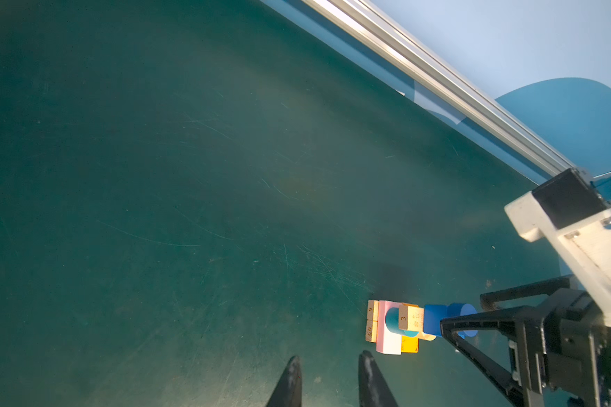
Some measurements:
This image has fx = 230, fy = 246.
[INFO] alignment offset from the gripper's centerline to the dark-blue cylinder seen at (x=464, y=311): right: 14 cm, then down: 9 cm
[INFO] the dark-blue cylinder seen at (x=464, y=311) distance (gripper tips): 20 cm
